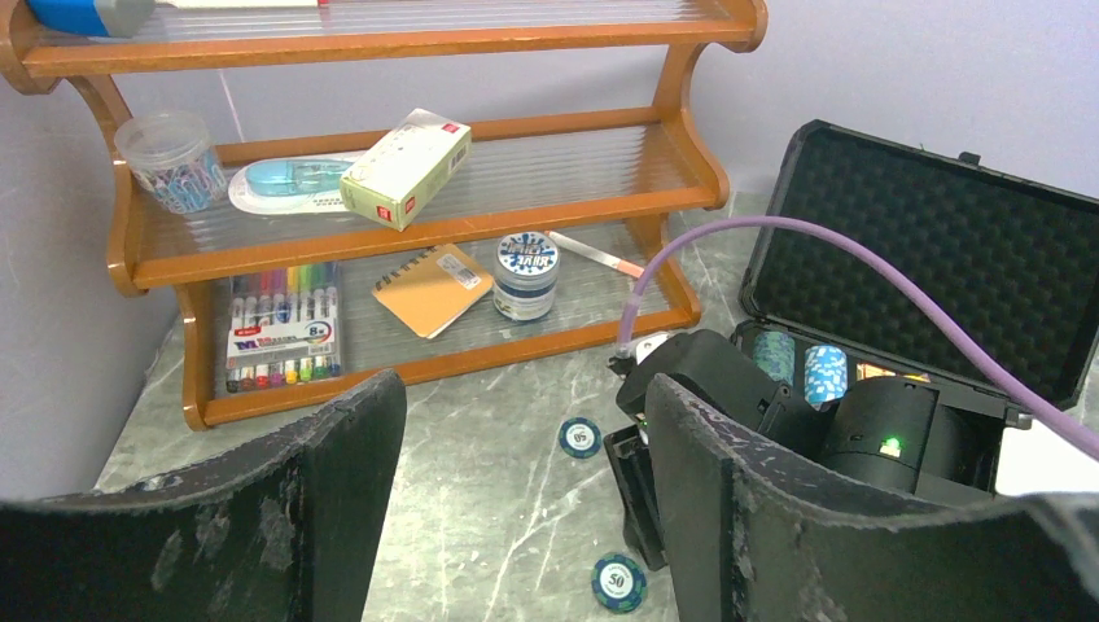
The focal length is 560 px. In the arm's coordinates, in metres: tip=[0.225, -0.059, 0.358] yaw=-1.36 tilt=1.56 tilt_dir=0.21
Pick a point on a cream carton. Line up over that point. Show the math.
Cream carton: at (394, 178)
Where the gripper would land: (477, 621)
Gap right in the picture ≈ -0.094 m
Gap up in the picture ≈ 0.268 m
Picture right, in the arm's axes = (cos(yaw), sin(yaw)) = (cos(-1.36), sin(-1.36)) = (0.209, -0.978)
Picture up, in the arm's axes = (-sin(yaw), cos(yaw)) = (0.978, 0.209)
Move = gap right × picture right + gap up × picture up = -0.094 × (0.209, -0.978) + 0.268 × (0.978, 0.209) = (0.242, 0.148) m
New position = tip + move = (0.225, -0.059) + (0.242, 0.148) = (0.467, 0.089) m
Length of the move = √(0.242² + 0.148²) = 0.284 m
Lined up to begin with (within 0.02 m)? 0.284 ≥ 0.02, so no
